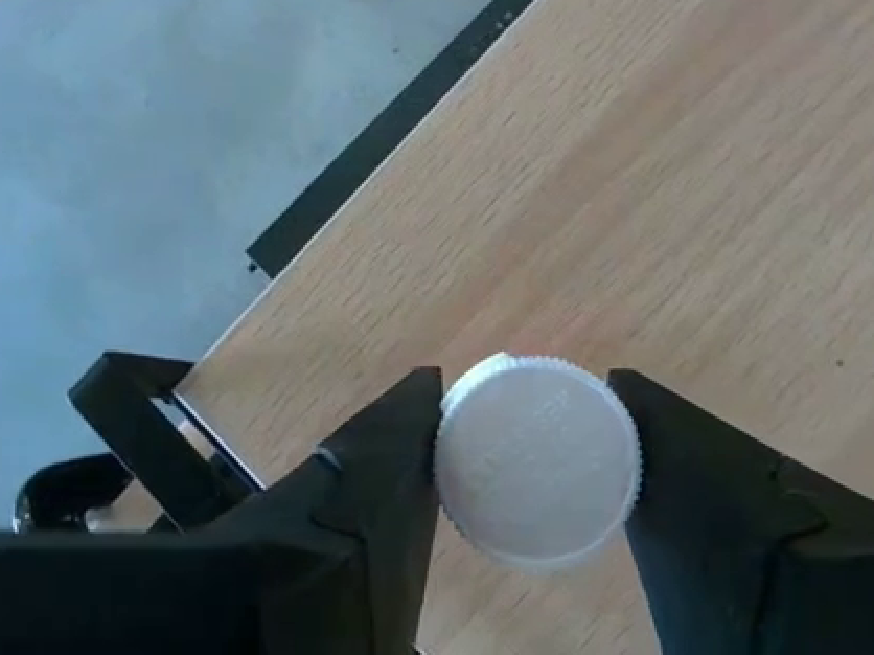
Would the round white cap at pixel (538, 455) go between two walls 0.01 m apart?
No

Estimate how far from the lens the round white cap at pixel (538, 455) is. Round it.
8 cm

